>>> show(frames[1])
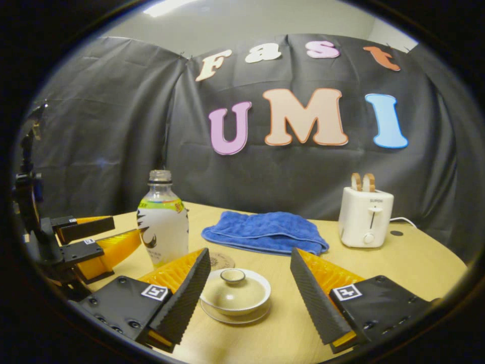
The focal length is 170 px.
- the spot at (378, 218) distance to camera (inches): 11.0
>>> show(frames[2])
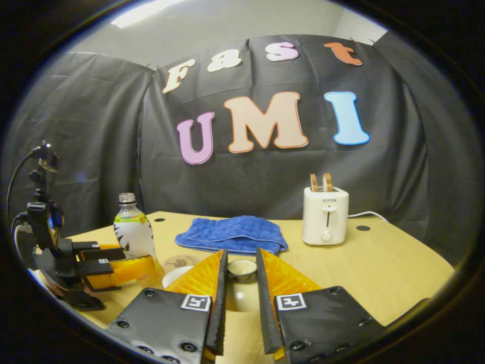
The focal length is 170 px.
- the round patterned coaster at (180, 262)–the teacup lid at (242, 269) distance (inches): 11.7
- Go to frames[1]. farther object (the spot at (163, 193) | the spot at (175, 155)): spot at (175, 155)
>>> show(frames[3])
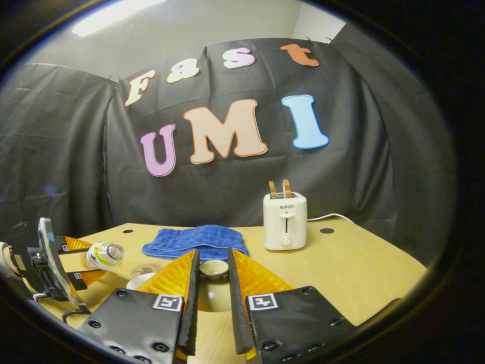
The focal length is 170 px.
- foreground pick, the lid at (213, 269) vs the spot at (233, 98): lid at (213, 269)
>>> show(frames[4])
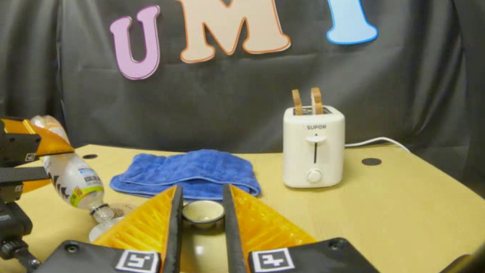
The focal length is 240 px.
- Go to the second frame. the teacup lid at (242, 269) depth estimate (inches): 4.5
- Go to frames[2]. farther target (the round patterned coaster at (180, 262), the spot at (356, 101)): spot at (356, 101)
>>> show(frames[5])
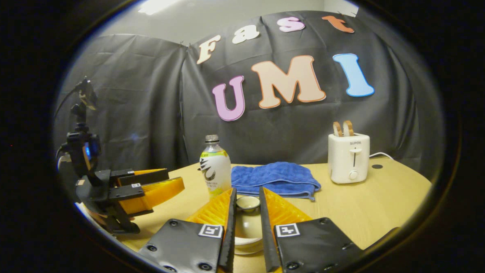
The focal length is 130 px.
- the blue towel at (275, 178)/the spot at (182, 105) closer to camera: blue towel at (275, 178)
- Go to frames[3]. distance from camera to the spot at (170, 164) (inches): 32.2
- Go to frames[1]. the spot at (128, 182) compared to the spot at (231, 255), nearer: spot at (231, 255)
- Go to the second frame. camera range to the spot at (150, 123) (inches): 40.4
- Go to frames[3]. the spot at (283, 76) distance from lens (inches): 27.3
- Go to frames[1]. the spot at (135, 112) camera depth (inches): 34.3
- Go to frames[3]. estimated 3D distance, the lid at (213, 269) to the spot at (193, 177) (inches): 28.7
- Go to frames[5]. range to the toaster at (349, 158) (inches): 10.9
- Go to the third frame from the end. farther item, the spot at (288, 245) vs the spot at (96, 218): spot at (96, 218)
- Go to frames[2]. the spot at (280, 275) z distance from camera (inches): 3.6
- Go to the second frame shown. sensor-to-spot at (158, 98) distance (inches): 40.6
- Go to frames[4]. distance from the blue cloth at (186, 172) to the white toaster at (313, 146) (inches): 10.6
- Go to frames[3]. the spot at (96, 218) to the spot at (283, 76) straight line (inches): 61.6
